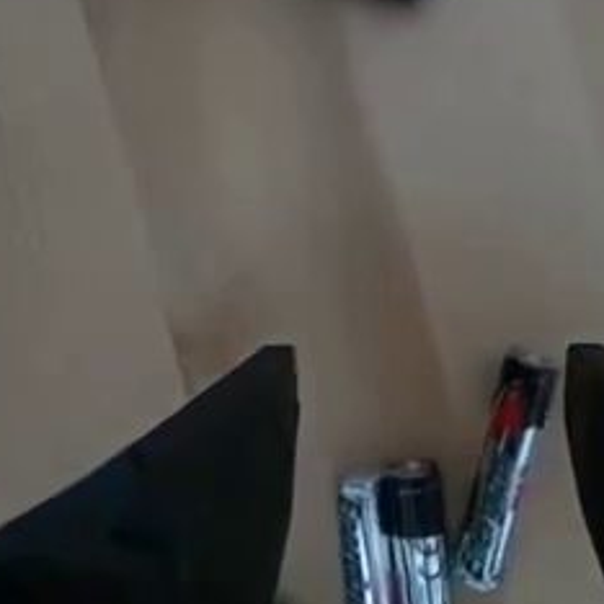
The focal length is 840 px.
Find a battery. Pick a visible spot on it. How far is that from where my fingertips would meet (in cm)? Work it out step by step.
Where the fingertips would meet: at (427, 369), depth ≈ 10.9 cm
Battery: at (530, 375), depth ≈ 15.5 cm
Ahead = object depth - fingertip depth = 15.5 - 10.9 = 4.6 cm
Right of the fingertips ≈ 2.4 cm
Down from the fingertips ≈ 0.9 cm
Straight-line distance = sqrt(ahead^2 + right^2 + down^2) = sqrt(4.6^2 + 2.4^2 + 0.9^2) = 5.3 cm
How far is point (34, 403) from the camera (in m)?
0.173
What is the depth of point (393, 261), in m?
0.163
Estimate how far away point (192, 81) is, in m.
0.170
